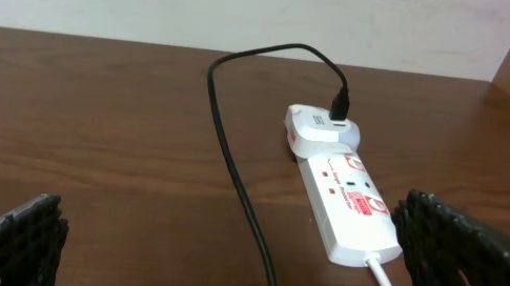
(1) Give the lateral move that would center the gripper on the black plug.
(a) left by 5.1 inches
(b) right by 5.1 inches
Solution: b
(2) How far does the white adapter at 357,228 sit to either side of the jaws?
(a) right by 4.4 inches
(b) left by 4.4 inches
Solution: a
(3) Give the along-axis distance from the fingertip plane to the white adapter at 357,228.
(a) 5.6 inches
(b) 3.0 inches
Solution: a
